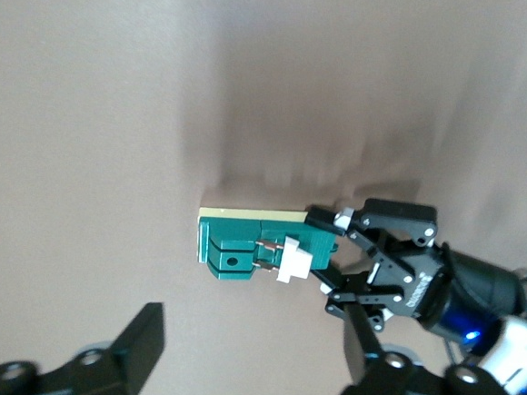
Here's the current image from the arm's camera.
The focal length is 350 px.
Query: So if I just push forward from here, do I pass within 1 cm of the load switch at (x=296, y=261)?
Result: No.
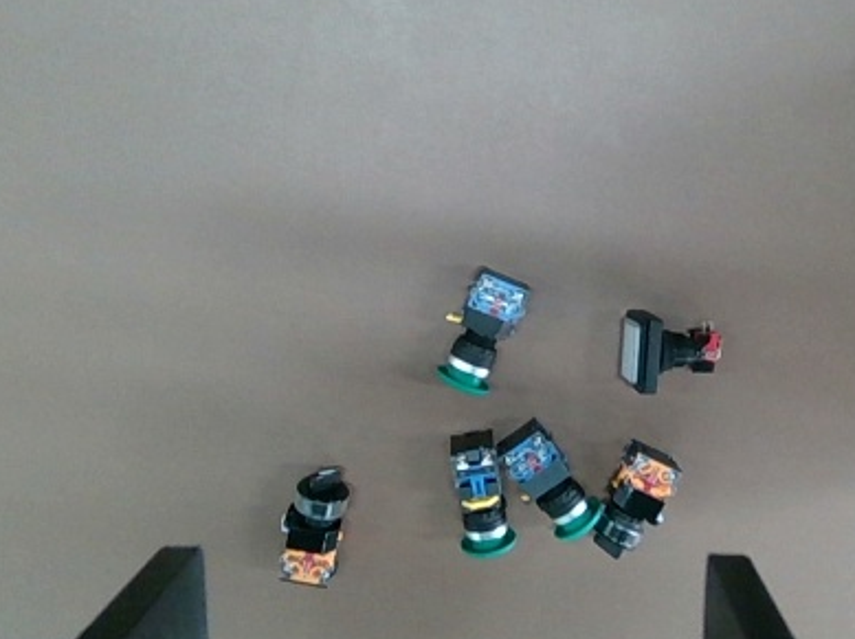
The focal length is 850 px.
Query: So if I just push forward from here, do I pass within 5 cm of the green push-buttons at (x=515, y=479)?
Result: No.
